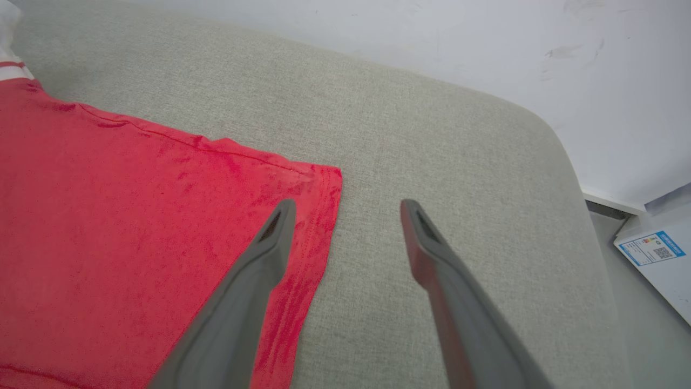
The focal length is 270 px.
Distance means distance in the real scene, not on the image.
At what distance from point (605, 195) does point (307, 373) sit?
0.907 m

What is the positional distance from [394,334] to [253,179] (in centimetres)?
16.1

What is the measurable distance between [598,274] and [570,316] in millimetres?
68

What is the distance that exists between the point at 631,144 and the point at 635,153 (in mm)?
33

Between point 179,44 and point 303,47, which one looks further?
point 303,47

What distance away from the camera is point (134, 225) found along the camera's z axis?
18.9 centimetres

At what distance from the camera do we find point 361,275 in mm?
201

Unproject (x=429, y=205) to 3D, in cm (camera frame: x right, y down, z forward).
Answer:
(8.0, 1.3, 24.4)

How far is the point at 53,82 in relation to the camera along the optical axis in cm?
24.8

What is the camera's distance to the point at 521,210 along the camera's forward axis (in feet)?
0.872

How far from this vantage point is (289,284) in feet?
0.600

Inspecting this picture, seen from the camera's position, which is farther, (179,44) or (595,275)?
(179,44)

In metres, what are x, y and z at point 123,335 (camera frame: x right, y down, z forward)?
(-0.138, 0.090, 0.158)

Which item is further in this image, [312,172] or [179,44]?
[179,44]

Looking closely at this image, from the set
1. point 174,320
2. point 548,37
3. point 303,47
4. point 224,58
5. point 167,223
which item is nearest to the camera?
point 174,320

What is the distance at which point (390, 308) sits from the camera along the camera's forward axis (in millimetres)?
194

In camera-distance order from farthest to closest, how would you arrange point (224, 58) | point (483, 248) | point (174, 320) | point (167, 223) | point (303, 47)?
point (303, 47) > point (224, 58) > point (483, 248) > point (167, 223) > point (174, 320)

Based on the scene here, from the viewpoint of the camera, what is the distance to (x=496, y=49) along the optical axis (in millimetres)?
472

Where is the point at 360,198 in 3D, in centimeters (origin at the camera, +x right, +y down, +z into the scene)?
(1.5, 0.6, 23.4)

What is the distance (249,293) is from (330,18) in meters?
0.547

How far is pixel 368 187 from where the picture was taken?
0.241 metres

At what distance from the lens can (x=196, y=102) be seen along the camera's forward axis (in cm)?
26.1

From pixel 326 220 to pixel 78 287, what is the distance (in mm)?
173
